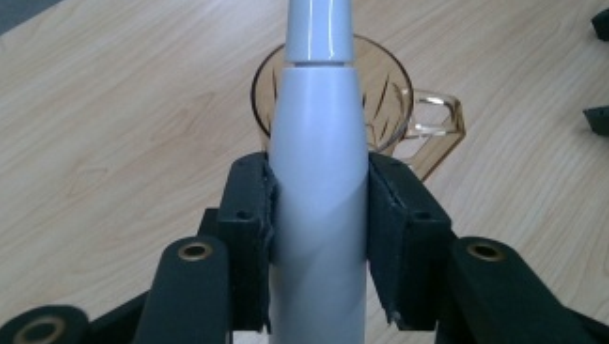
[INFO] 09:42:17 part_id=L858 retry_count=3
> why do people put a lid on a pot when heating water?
It traps heat and steam, so the water boils faster.
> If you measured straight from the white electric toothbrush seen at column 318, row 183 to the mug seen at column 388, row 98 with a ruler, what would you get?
~0.150 m
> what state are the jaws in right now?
clamped on a pale, tapered object
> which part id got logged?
L858
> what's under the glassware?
a light wood-grain tabletop
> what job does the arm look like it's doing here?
moving a pale handle near a mug
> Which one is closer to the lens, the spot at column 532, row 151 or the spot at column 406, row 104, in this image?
the spot at column 406, row 104
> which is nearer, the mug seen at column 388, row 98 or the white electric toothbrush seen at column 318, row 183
the white electric toothbrush
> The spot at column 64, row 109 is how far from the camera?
~0.310 m
